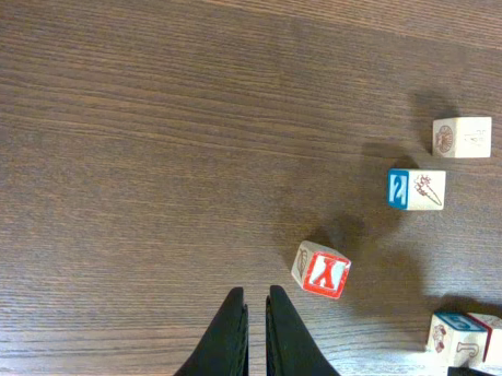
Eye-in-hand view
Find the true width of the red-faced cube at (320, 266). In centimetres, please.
Roughly 4.0 cm.
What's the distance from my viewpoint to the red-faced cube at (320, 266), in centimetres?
Roughly 25.5 cm.
